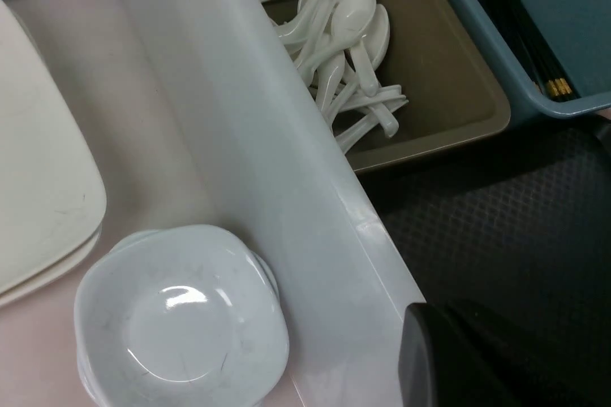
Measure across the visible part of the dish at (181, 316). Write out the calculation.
Actual span: about 13.1 cm
Edges: (74, 315), (283, 315)
Span in pixels = 283 - 74 = 209 px
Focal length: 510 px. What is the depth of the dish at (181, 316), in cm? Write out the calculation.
Depth = focal length * actual span / span in pixels = 510 * 13.1 / 209 = 32.0 cm
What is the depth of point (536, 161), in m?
0.522
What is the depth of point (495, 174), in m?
0.500
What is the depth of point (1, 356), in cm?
32.9
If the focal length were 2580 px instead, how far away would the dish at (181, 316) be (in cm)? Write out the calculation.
Depth = focal length * actual span / span in pixels = 2580 * 13.1 / 209 = 161.7 cm
